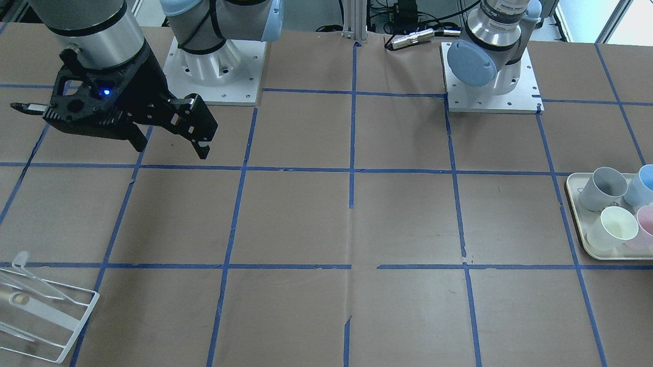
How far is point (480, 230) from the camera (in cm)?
90.7
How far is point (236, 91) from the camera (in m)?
1.058
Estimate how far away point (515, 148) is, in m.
1.029
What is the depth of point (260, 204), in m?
0.910
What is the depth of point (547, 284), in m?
0.857
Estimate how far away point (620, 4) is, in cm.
180.0
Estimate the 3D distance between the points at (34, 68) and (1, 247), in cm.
52.5
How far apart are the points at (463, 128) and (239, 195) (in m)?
0.562
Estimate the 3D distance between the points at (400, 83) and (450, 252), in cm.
49.3
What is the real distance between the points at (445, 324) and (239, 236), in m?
0.458
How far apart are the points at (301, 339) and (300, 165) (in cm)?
39.8
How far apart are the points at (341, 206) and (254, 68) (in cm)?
47.6
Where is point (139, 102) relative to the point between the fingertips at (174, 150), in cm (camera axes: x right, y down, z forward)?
2.2, -3.8, -12.1
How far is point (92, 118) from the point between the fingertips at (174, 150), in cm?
18.0
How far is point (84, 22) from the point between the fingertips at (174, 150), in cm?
22.7
